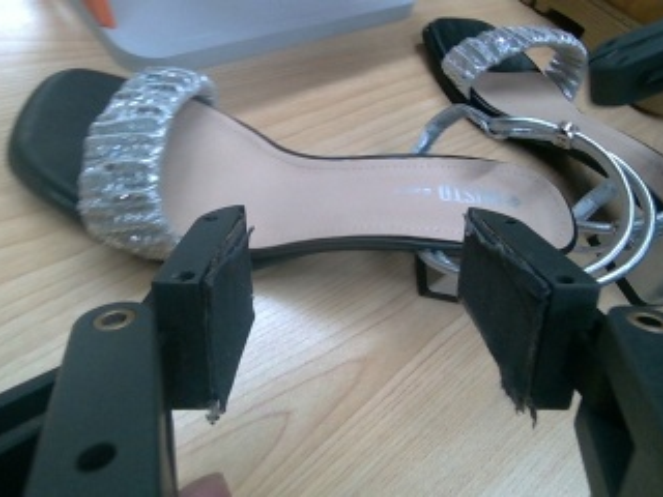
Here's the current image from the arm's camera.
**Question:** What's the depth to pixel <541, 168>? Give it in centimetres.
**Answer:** 29.6

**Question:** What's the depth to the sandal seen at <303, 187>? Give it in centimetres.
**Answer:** 20.8

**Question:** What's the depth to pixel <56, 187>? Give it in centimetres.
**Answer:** 17.5

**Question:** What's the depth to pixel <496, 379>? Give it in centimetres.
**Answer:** 20.3

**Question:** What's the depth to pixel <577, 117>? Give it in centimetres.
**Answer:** 30.3

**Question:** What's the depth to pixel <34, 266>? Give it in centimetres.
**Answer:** 17.2

